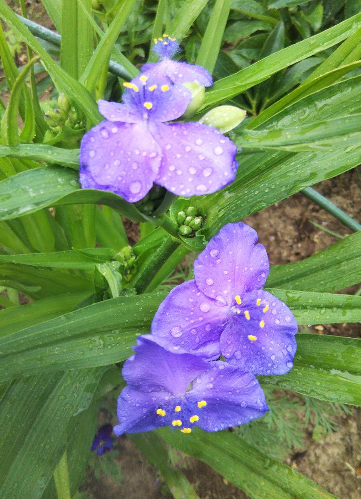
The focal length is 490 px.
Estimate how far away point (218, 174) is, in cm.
10.3
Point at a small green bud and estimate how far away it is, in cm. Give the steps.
Pixel: (223, 117)
Edges: (199, 120), (246, 114)
Size in the image = √((246 − 199)² + (120 − 114)²) = 47 px
Actual size ≈ 1.1 cm
Depth = focal length × actual size ÷ size in the image = 490 × 1.1 ÷ 47 = 11.5 cm
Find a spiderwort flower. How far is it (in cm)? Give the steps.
Pixel: (154, 145)
Edges: (84, 136), (233, 155)
Size in the image = √((233 − 84)² + (155 − 136)²) = 150 px
Actual size ≈ 3.2 cm
Depth = focal length × actual size ÷ size in the image = 490 × 3.2 ÷ 150 = 10.5 cm
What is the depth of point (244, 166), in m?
0.15
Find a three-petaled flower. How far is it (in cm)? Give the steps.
Pixel: (184, 391)
Edges: (126, 387), (265, 401)
Size in the image = √((265 − 126)² + (401 − 387)²) = 140 px
Actual size ≈ 3.4 cm
Depth = focal length × actual size ÷ size in the image = 490 × 3.4 ÷ 140 = 11.9 cm
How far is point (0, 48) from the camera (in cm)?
13.8
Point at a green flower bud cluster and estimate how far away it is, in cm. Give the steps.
Pixel: (62, 114)
Edges: (46, 104), (83, 127)
Size in the image = √((83 − 46)² + (127 − 104)²) = 44 px
Actual size ≈ 1.3 cm
Depth = focal length × actual size ÷ size in the image = 490 × 1.3 ÷ 44 = 14.5 cm
